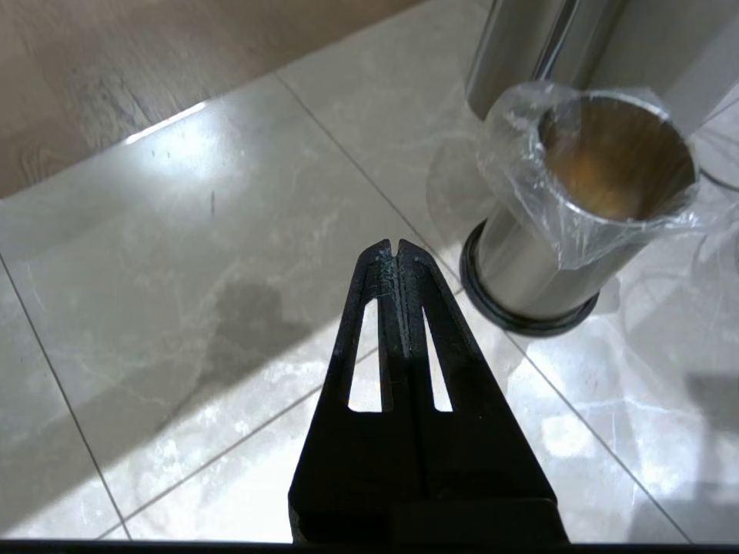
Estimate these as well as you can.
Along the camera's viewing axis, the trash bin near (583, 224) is 53.1 cm out.
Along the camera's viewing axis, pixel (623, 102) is 62.4 cm out.
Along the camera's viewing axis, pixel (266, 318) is 79.4 cm out.
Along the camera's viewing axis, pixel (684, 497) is 70.5 cm out.
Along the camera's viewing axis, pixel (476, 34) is 113.3 cm out.
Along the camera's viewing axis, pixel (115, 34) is 109.7 cm out.
